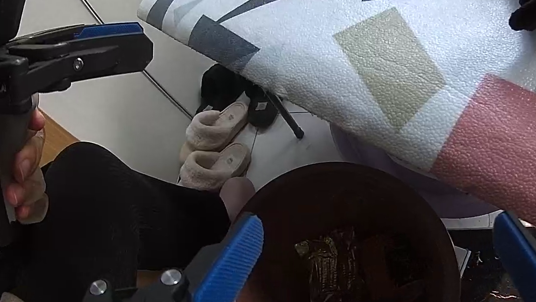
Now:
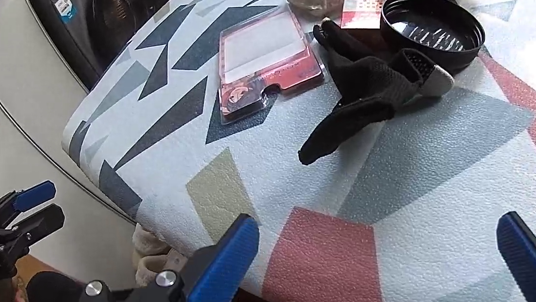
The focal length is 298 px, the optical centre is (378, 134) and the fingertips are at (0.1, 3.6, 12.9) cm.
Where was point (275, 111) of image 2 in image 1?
out of view
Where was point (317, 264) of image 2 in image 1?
[516, 134]
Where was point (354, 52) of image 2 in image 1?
out of view
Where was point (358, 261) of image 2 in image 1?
out of view
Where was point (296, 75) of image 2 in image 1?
out of view
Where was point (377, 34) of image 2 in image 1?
out of view
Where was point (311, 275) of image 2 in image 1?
[508, 146]
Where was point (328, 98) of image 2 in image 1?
out of view
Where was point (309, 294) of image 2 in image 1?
[501, 169]
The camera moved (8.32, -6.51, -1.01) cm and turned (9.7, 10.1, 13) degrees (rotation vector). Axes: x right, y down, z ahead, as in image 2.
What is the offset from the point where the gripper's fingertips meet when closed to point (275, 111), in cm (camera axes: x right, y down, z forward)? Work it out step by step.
Match in image 1: out of view, so can't triangulate
Depth by eye: about 24.3 cm
Right of the camera: about -8.8 cm
Down from the camera: about -1.9 cm
Offset = (right, down, depth) - fingertips = (-8.8, -1.9, 24.3) - (0.1, 3.6, 12.9) = (-8.9, -5.5, 11.4) cm
Would the fingertips close on that exact spot? no
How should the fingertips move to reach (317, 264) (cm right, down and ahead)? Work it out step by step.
Match in image 1: (516, 134)
Lens distortion: too large to triangulate
Depth by eye: about 16.3 cm
Right of the camera: about -3.6 cm
Down from the camera: about 7.7 cm
Offset = (right, down, depth) - fingertips = (-3.6, 7.7, 16.3) - (0.1, 3.6, 12.9) = (-3.7, 4.1, 3.4) cm
Would the fingertips close on that exact spot? no
